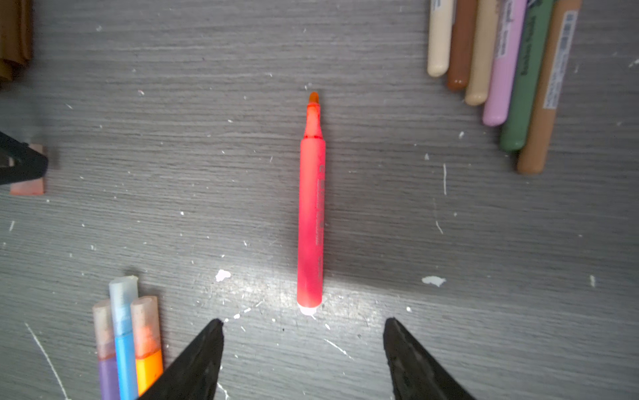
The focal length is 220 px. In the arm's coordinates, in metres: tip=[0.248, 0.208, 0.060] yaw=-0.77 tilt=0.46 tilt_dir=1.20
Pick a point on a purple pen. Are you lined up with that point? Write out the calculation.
Purple pen: at (500, 67)
Where the gripper would land: (322, 291)
Gap right in the picture ≈ 0.089 m
Gap up in the picture ≈ 0.114 m
Picture right, in the arm's axes = (cos(yaw), sin(yaw)) = (cos(-0.77), sin(-0.77)) = (0.718, -0.696)
Picture up, in the arm's axes = (-sin(yaw), cos(yaw)) = (0.696, 0.718)
Move = gap right × picture right + gap up × picture up = 0.089 × (0.718, -0.696) + 0.114 × (0.696, 0.718) = (0.143, 0.020) m
Goal = tip + move = (0.248, 0.208) + (0.143, 0.020) = (0.391, 0.228) m
Length of the move = √(0.143² + 0.020²) = 0.144 m
Lined up (within 0.02 m)? 0.144 ≥ 0.02, so no
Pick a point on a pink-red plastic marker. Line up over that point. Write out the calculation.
Pink-red plastic marker: at (314, 145)
Where the gripper would land: (322, 291)
Gap right in the picture ≈ -0.005 m
Gap up in the picture ≈ 0.079 m
Picture right, in the arm's axes = (cos(yaw), sin(yaw)) = (cos(-0.77), sin(-0.77)) = (0.718, -0.696)
Picture up, in the arm's axes = (-sin(yaw), cos(yaw)) = (0.696, 0.718)
Move = gap right × picture right + gap up × picture up = -0.005 × (0.718, -0.696) + 0.079 × (0.696, 0.718) = (0.051, 0.060) m
Goal = tip + move = (0.248, 0.208) + (0.051, 0.060) = (0.299, 0.268) m
Length of the move = √(0.051² + 0.060²) = 0.079 m
Lined up to begin with (within 0.02 m)? 0.079 ≥ 0.02, so no
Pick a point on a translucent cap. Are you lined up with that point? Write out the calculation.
Translucent cap: at (145, 318)
Where the gripper would land: (322, 291)
Gap right in the picture ≈ -0.124 m
Gap up in the picture ≈ -0.029 m
Picture right, in the arm's axes = (cos(yaw), sin(yaw)) = (cos(-0.77), sin(-0.77)) = (0.718, -0.696)
Picture up, in the arm's axes = (-sin(yaw), cos(yaw)) = (0.696, 0.718)
Move = gap right × picture right + gap up × picture up = -0.124 × (0.718, -0.696) + (-0.029) × (0.696, 0.718) = (-0.109, 0.065) m
Goal = tip + move = (0.248, 0.208) + (-0.109, 0.065) = (0.139, 0.273) m
Length of the move = √((-0.109)² + 0.065²) = 0.127 m
Lined up (within 0.02 m)? 0.127 ≥ 0.02, so no
